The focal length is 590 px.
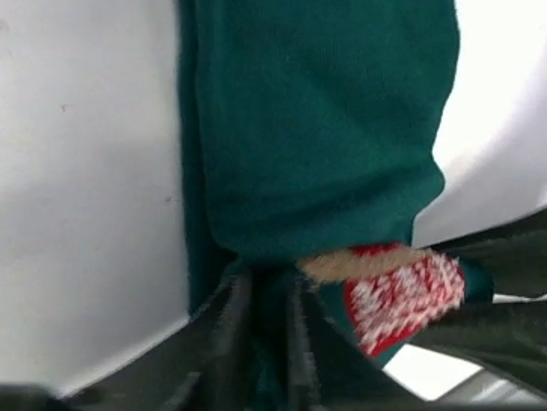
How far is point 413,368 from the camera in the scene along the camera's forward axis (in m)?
0.24

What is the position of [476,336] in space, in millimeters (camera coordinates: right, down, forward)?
(60, 39, 172)

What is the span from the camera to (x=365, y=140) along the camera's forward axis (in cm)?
17.0

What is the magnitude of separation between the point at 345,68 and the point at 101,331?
0.310 ft

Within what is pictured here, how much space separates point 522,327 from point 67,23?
139mm

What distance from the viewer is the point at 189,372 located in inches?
3.39

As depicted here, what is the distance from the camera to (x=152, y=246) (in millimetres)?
153

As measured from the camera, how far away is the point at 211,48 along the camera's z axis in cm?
13.9

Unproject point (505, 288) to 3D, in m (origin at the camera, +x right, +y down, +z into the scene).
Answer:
(0.079, 0.028, 0.198)

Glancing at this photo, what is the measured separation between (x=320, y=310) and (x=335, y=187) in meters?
0.06

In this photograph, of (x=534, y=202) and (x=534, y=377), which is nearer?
(x=534, y=377)

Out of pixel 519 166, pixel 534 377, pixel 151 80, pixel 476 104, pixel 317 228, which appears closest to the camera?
pixel 151 80

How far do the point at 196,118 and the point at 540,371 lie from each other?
13.2 cm

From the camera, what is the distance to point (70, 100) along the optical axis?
0.421 ft

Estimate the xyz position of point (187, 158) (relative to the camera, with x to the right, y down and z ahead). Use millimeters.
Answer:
(-21, -12, 150)

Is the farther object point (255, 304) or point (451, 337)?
point (451, 337)

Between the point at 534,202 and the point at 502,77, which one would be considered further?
the point at 534,202

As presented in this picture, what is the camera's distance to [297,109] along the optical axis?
6.08 inches

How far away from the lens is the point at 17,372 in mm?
144

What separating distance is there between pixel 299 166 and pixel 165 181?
0.117 ft

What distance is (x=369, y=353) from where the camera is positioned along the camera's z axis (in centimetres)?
15.8

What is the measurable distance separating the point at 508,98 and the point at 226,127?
124 mm

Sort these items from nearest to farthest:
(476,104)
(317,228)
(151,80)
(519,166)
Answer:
1. (151,80)
2. (317,228)
3. (476,104)
4. (519,166)
